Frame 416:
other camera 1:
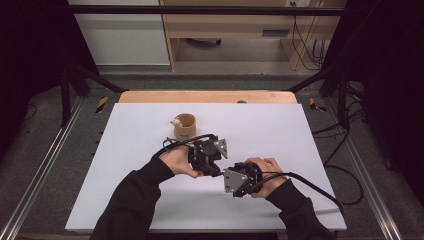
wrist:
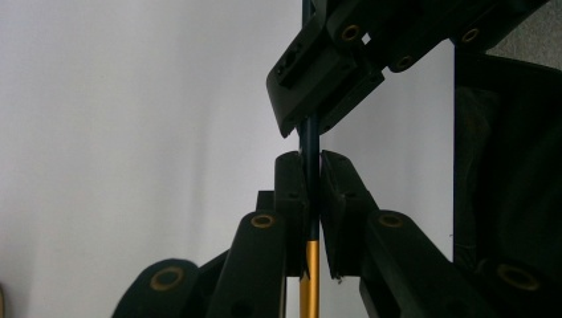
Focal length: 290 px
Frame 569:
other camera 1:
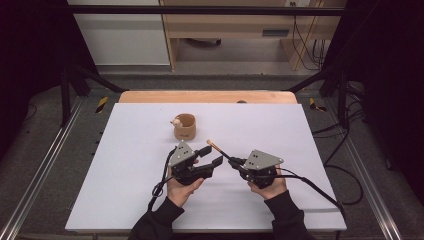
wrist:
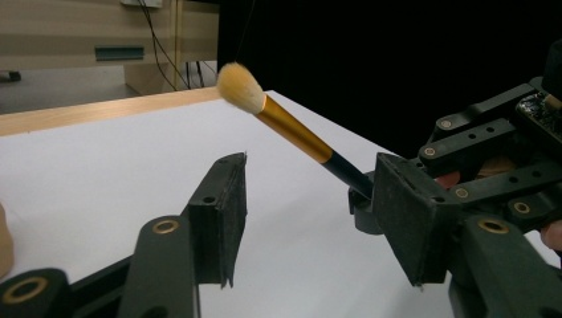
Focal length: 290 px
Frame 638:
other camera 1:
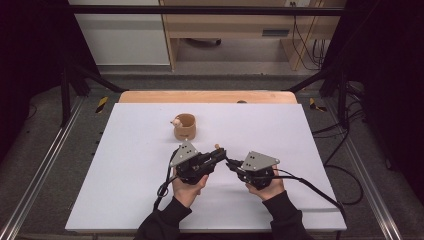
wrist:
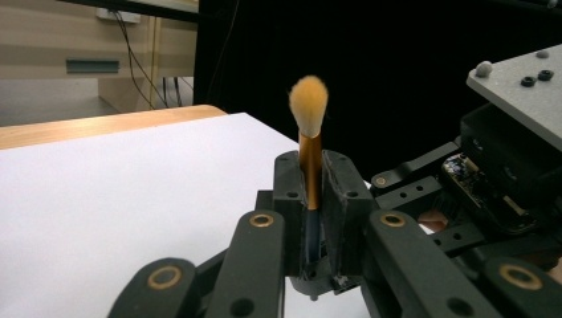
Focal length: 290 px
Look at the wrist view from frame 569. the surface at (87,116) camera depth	16 in
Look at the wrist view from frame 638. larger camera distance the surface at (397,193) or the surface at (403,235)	the surface at (397,193)
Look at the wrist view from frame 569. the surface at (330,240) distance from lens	11 in
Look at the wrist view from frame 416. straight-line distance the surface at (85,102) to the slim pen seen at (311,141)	8 in
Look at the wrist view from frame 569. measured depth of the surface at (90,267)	8 in
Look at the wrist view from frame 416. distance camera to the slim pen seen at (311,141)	4 in
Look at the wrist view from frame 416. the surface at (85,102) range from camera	8 in
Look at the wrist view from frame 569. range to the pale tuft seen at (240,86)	3 in
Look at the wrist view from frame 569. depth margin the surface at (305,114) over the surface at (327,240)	10 in
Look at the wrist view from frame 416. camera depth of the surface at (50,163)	8 in
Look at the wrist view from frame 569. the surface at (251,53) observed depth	56 in
